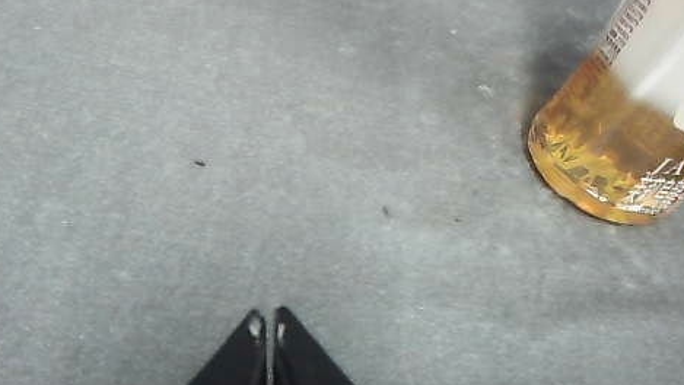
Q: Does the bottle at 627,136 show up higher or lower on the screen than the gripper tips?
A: Higher.
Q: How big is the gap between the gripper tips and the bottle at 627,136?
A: 7.0in.
